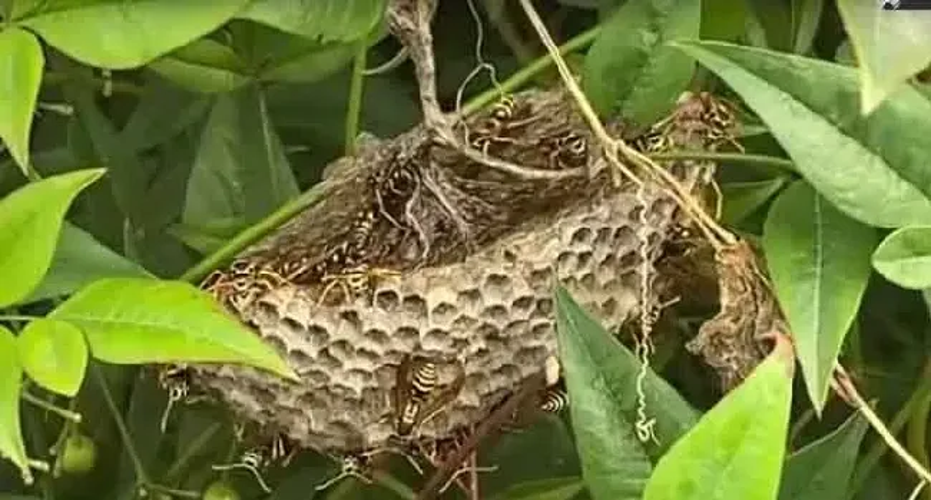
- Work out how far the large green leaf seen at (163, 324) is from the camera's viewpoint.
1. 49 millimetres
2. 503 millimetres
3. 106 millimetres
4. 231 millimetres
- 2
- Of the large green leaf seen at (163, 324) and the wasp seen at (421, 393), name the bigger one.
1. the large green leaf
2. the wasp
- 1
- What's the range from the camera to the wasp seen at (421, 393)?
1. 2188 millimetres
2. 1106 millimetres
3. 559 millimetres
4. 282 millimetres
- 3
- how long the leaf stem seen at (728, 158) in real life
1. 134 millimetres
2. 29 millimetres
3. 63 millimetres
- 2
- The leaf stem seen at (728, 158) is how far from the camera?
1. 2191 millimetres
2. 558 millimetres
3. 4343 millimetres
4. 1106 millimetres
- 2
